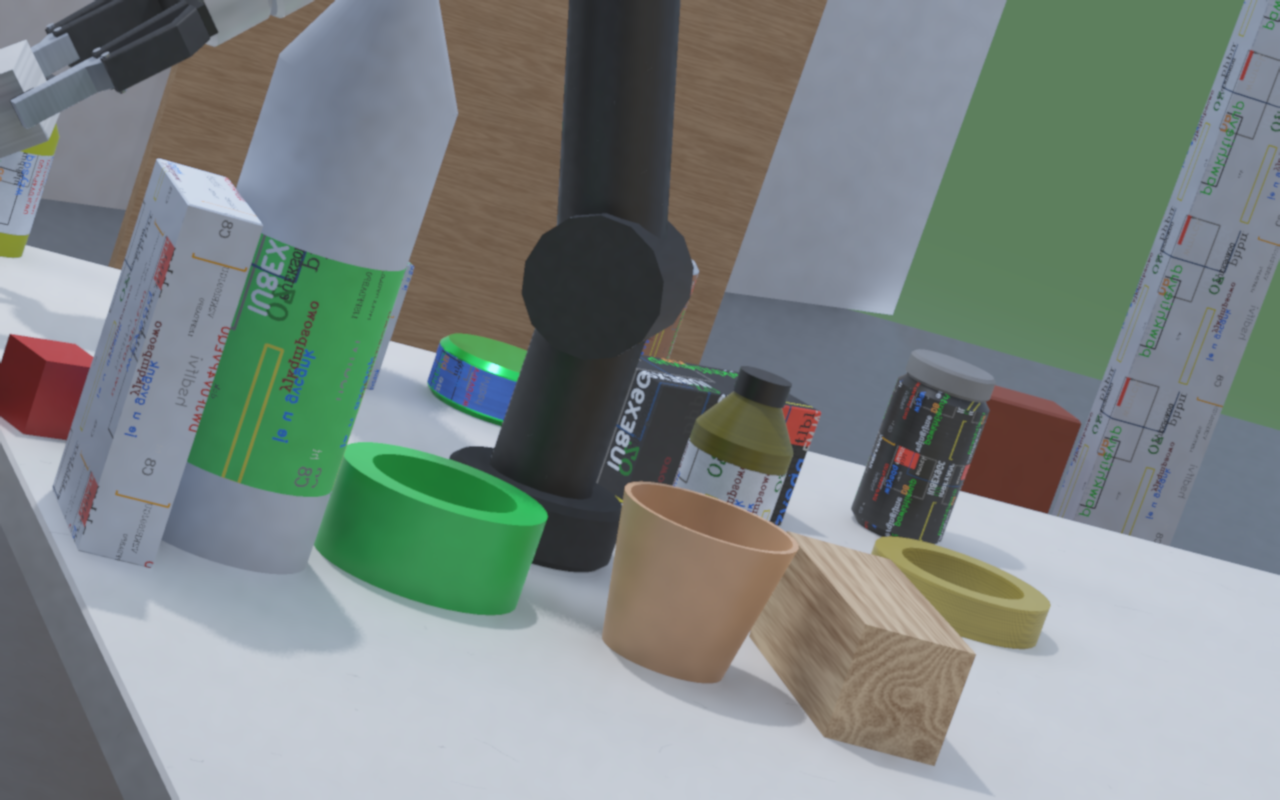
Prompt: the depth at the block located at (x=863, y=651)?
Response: 1.79 meters

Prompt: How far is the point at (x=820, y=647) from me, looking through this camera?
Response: 1.83 meters

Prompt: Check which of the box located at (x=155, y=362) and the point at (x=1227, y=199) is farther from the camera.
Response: the point at (x=1227, y=199)

